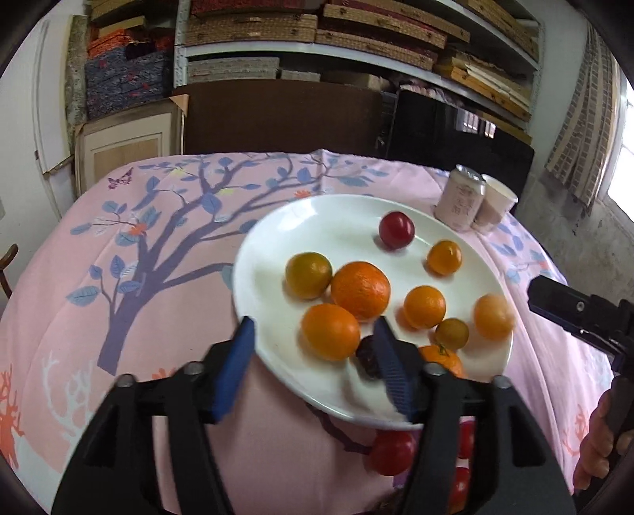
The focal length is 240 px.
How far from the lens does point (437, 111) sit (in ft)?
2.599

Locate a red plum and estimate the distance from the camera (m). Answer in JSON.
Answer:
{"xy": [396, 230], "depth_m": 0.241}

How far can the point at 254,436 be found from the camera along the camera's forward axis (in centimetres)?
11.9

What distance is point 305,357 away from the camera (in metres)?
0.157

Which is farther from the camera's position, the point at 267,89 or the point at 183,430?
the point at 267,89

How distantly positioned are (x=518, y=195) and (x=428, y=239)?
1.404 metres

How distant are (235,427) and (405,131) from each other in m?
1.070

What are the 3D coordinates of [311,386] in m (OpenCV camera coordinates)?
(-0.001, 0.070, 0.125)

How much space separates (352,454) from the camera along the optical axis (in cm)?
11.7

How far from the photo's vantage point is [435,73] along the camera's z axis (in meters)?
0.772

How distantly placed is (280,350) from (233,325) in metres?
0.045

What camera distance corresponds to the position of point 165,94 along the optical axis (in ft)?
2.461

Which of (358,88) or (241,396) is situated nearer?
(241,396)

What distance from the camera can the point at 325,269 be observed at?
180mm

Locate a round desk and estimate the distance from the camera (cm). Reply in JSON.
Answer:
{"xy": [166, 301], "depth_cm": 18.0}

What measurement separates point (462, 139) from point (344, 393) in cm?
118.3

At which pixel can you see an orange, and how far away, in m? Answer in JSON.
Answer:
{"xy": [331, 330], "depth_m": 0.142}

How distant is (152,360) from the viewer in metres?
0.141

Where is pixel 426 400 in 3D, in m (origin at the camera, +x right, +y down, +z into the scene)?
(0.035, 0.043, 0.061)

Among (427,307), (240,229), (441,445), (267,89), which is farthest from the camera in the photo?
(267,89)
